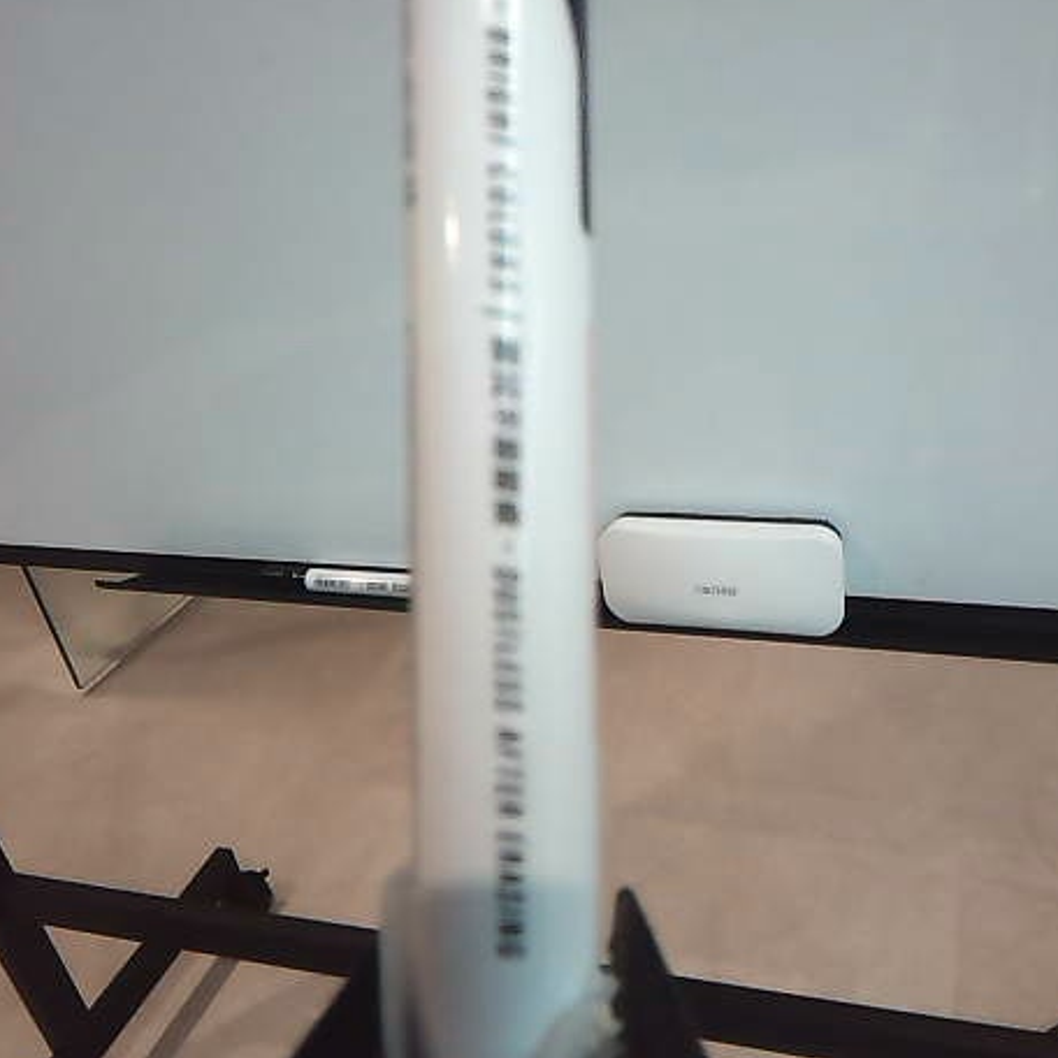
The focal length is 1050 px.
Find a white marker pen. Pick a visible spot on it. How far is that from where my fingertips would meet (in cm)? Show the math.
Where the fingertips would meet: pixel (525, 910), depth: about 9.6 cm
White marker pen: pixel (499, 943), depth: about 7.6 cm
Forward = object depth - fingertip depth = 7.6 - 9.6 = -2.0 cm
Right of the fingertips: about 0.0 cm
Down from the fingertips: about -0.5 cm
Straight-line distance = sqrt(forward^2 + right^2 + down^2) = sqrt((-2.0)^2 + 0.0^2 + (-0.5)^2) = 2.1 cm
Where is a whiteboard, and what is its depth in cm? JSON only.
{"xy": [973, 230], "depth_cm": 45.7}
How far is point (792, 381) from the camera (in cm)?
51.3
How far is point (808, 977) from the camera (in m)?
1.143
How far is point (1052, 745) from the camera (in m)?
1.402
